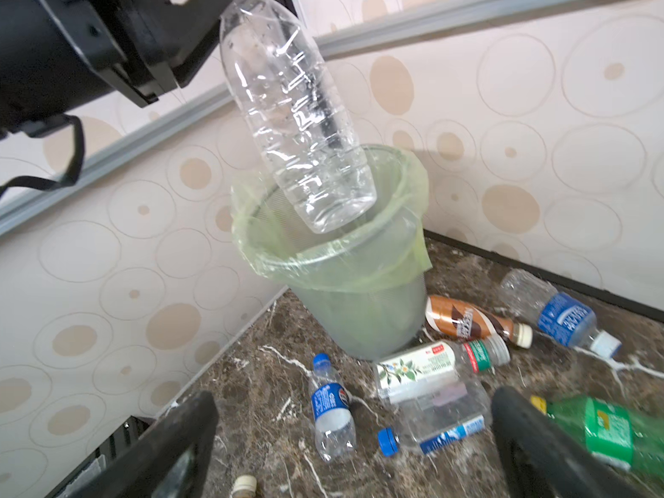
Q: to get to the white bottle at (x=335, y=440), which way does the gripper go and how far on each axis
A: 0.9 inches left, then 13.1 inches down, then 7.1 inches forward.
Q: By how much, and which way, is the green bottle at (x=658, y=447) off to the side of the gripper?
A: 12.6 inches right.
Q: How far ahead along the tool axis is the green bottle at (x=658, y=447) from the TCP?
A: ~4.3 inches.
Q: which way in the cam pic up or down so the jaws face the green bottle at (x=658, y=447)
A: Down.
